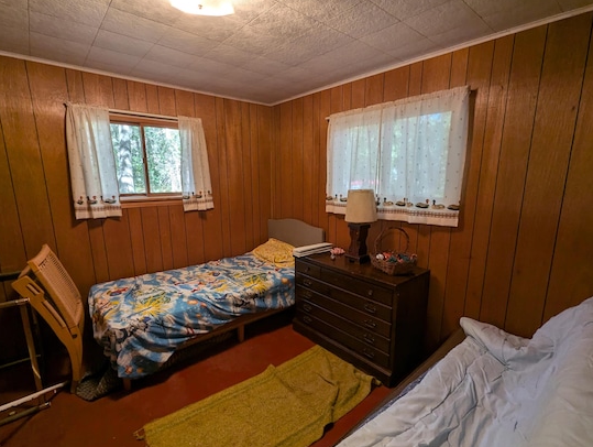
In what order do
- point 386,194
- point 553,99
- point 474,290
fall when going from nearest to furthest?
point 553,99 → point 474,290 → point 386,194

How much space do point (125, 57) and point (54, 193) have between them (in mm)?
1272

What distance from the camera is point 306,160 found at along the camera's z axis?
131 inches

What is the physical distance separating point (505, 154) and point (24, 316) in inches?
129

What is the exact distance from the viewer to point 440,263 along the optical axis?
225cm

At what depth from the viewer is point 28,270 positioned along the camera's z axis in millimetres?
1984

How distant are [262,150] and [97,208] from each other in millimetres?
1894

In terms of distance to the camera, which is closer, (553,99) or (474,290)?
(553,99)

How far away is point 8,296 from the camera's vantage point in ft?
7.82

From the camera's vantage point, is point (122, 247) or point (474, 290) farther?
point (122, 247)

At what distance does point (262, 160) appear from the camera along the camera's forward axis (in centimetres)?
371

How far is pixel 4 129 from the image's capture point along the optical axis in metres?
2.29

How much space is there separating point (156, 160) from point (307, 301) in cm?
211

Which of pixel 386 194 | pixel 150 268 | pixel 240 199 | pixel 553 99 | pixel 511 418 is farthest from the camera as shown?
pixel 240 199

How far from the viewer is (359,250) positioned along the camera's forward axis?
249cm

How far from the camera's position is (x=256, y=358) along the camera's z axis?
2423 millimetres

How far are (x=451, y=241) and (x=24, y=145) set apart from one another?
344 cm

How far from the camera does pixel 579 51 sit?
1599mm

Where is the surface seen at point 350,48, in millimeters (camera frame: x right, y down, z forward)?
(395, -1257, 2120)

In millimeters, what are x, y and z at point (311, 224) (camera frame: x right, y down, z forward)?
(184, 14, 3328)

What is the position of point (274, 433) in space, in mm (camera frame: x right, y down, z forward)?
(-128, 1250, 1680)

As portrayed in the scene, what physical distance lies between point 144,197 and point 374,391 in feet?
8.93

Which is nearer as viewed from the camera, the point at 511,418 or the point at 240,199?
the point at 511,418
